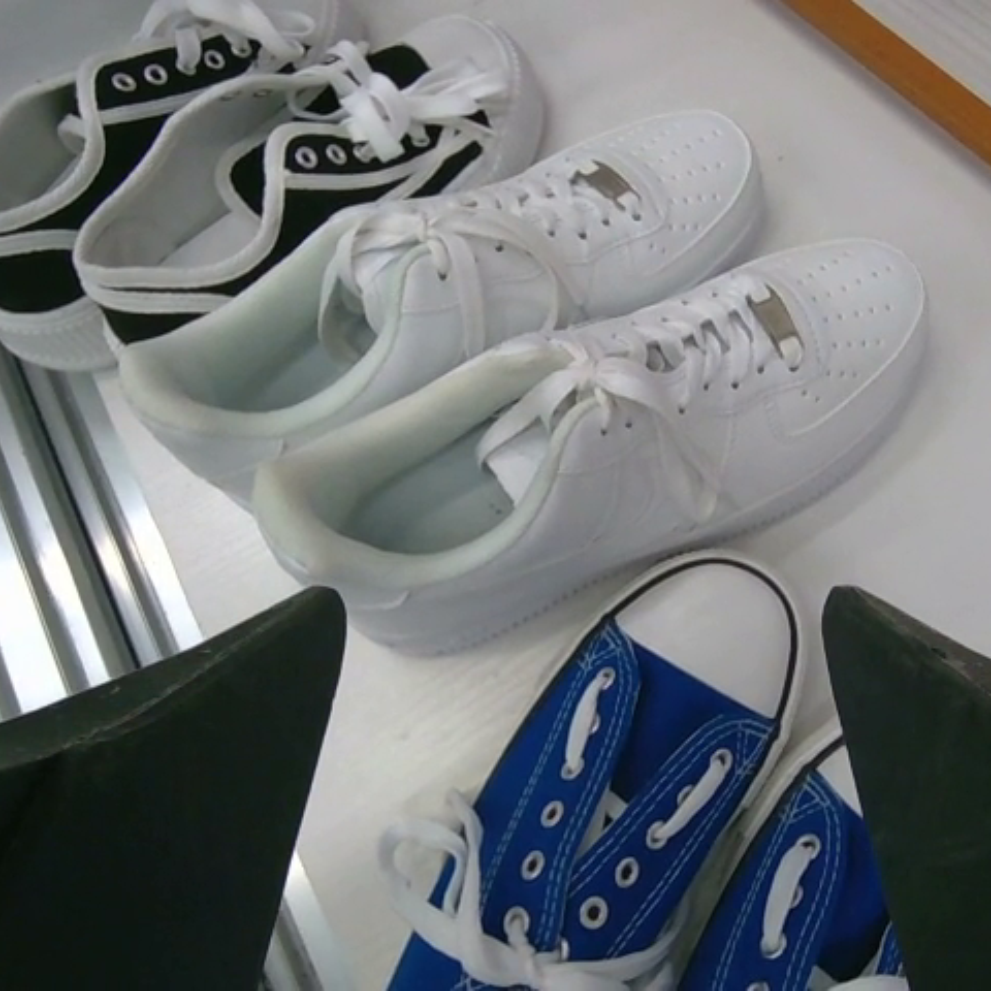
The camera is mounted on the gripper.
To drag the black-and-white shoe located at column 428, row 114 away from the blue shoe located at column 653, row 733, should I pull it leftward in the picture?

yes

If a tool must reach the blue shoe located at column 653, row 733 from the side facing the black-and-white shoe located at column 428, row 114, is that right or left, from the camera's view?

left

